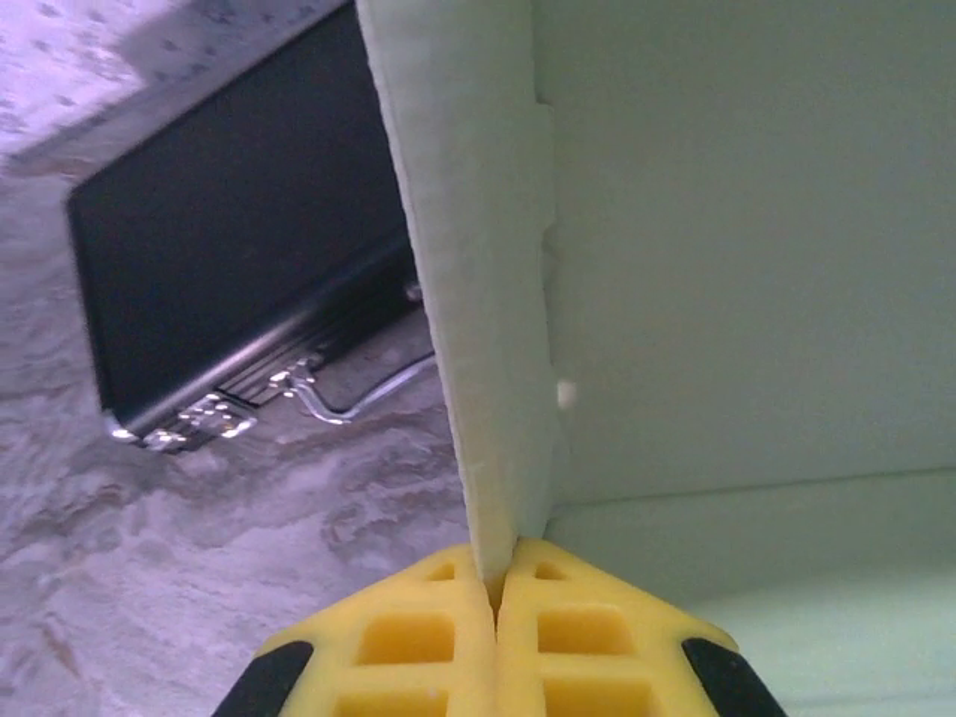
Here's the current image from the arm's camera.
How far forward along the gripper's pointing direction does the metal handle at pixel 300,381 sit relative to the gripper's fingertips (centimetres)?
Roughly 22.0 cm.

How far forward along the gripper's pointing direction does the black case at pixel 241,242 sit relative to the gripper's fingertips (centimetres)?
Roughly 25.4 cm.

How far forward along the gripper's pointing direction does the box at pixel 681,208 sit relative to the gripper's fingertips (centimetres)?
Roughly 4.3 cm.

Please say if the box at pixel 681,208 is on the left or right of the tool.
Right.

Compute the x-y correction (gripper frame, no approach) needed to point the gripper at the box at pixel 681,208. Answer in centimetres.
Right: 3.5 cm; up: 5.0 cm.

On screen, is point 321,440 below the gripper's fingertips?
No.

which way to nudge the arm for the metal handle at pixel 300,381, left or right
Left.

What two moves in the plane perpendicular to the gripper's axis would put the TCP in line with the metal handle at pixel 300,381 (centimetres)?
Left: 10.7 cm; down: 8.0 cm.

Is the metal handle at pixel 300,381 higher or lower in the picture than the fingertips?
Higher.

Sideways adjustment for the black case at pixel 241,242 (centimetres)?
Left: 14.1 cm.

